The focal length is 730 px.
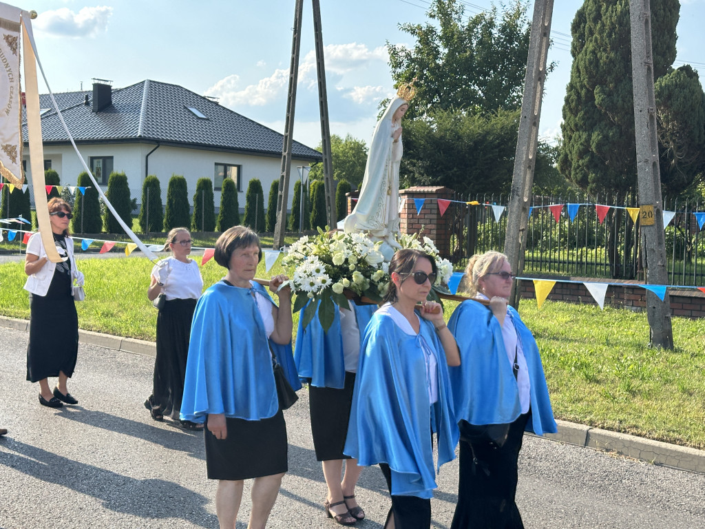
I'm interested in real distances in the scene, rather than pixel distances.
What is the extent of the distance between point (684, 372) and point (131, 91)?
3573 centimetres

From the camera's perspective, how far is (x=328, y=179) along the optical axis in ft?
46.1

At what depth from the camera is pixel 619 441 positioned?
5.71m

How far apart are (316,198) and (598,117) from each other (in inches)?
709

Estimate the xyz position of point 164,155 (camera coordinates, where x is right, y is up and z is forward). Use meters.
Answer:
(-8.76, 5.08, 33.75)

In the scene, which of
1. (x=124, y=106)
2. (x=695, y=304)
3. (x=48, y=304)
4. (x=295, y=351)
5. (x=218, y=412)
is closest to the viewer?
(x=218, y=412)

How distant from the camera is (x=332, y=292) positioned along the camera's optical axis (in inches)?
156

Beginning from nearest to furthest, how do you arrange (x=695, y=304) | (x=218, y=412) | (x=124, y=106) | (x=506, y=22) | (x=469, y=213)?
(x=218, y=412), (x=695, y=304), (x=469, y=213), (x=124, y=106), (x=506, y=22)

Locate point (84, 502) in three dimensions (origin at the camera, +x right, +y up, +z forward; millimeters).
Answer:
(-1693, -1502, 4578)

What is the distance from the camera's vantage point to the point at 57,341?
21.7 feet

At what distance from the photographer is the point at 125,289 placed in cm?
1341

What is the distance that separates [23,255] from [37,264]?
15.8 meters

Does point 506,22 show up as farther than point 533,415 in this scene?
Yes

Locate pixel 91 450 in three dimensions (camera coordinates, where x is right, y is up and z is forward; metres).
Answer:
(-2.00, -1.43, 5.55)

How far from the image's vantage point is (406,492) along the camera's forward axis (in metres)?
3.22

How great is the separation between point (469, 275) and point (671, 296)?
344 inches

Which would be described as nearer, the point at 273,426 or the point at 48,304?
the point at 273,426

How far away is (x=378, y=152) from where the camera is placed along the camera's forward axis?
5.59 meters

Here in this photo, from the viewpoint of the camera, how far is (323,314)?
12.9 feet

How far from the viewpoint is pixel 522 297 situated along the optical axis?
1298cm

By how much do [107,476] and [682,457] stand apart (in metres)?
4.19

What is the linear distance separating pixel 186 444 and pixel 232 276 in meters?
2.66

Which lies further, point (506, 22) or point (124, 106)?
point (506, 22)
